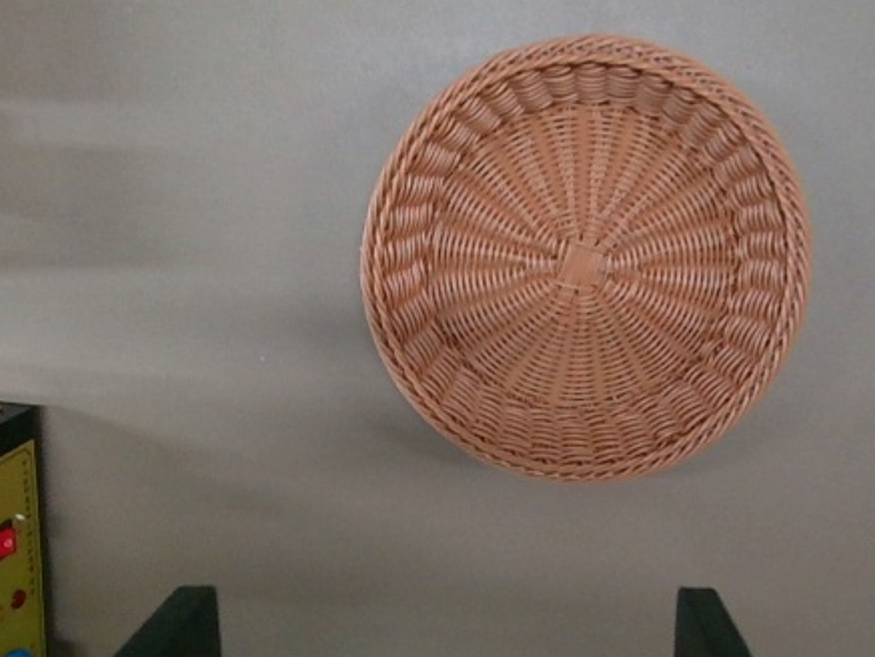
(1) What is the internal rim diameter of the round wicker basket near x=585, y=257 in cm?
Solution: 27
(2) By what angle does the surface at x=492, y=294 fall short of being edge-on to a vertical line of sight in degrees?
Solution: 85
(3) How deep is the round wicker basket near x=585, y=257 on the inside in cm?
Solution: 6
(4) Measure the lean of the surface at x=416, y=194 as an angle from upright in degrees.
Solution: 31
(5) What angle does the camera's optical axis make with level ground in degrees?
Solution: 77
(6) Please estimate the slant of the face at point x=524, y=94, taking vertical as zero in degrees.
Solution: 34
